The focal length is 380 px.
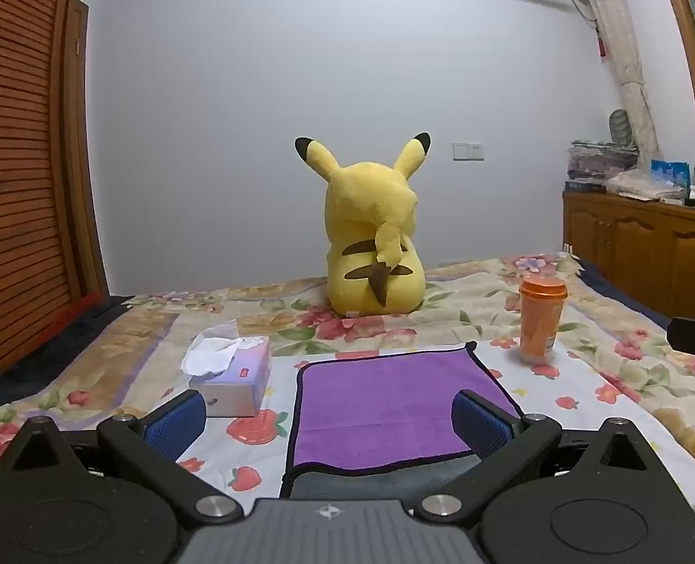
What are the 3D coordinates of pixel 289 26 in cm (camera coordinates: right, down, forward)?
(-27.2, -129.3, 159.4)

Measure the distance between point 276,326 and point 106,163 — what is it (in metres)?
1.553

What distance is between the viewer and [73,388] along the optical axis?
520 mm

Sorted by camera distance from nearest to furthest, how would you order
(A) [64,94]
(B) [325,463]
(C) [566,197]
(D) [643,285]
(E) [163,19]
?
(B) [325,463]
(A) [64,94]
(D) [643,285]
(E) [163,19]
(C) [566,197]

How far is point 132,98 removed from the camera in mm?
1598

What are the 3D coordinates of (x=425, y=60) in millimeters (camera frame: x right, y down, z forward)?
(406, -1140, 1695)

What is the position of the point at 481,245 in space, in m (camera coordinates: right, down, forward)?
(0.719, -0.204, 1.962)

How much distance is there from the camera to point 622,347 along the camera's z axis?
0.617 metres

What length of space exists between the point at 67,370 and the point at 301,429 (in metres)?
0.491

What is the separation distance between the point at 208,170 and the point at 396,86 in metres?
1.022

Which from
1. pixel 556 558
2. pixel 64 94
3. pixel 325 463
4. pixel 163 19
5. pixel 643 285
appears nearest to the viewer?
pixel 556 558

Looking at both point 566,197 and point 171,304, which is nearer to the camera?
point 171,304

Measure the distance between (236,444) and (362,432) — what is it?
156mm

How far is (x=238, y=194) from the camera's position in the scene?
1.793 meters

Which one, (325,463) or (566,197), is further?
(566,197)

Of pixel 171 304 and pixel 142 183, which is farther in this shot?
pixel 142 183

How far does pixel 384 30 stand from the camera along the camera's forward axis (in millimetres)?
1639

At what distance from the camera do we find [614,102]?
1671mm

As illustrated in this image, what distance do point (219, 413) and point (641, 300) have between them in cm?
173.6

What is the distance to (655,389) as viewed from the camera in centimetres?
45.3

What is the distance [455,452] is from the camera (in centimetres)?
37.4

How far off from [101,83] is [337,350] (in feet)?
6.456

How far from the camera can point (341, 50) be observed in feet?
5.423
